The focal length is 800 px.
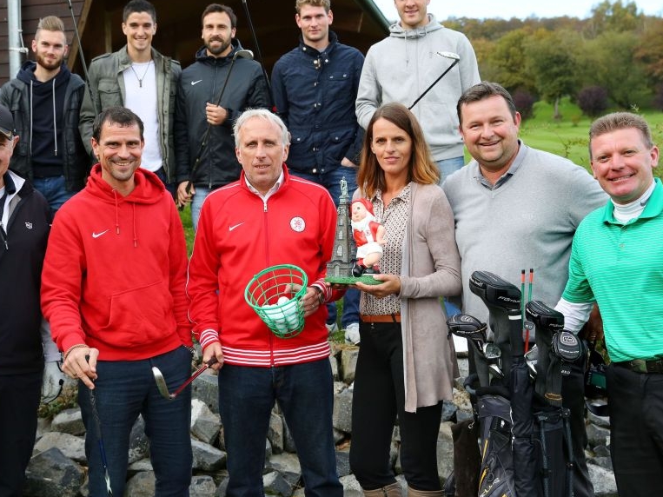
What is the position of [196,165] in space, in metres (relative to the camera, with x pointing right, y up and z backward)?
(-0.99, 0.61, -5.84)

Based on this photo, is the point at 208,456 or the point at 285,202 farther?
the point at 208,456

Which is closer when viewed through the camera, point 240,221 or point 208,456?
point 240,221

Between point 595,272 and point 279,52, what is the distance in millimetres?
16517

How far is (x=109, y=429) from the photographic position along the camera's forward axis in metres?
3.80

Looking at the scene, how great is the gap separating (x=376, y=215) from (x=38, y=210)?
171cm

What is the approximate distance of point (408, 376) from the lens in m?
3.69

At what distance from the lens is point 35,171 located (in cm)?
580

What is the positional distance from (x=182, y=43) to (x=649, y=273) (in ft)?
52.0

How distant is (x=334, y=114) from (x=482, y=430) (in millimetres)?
3033

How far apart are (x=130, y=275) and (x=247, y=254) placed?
1.91ft

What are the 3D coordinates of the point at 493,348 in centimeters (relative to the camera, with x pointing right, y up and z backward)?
(69, -43, -344)

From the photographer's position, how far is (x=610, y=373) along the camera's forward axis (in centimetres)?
351

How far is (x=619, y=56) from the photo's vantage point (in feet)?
135

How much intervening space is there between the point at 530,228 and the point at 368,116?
2.12 m

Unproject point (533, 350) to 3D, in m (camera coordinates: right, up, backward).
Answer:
(0.85, -0.43, -3.43)

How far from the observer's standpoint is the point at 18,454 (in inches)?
154

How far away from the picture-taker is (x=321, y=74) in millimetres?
5880

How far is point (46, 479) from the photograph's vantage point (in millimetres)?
5135

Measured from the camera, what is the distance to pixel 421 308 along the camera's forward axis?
3736 millimetres

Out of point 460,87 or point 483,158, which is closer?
point 483,158
